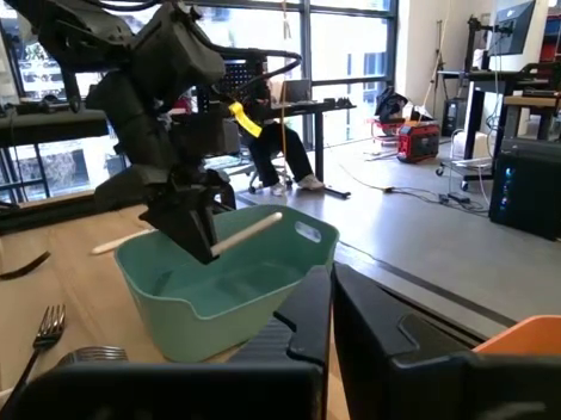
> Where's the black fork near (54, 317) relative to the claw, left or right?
left
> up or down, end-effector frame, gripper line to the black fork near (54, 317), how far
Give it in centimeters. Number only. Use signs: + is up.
-19.1
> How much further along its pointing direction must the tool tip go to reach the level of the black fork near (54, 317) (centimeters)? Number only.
25.1
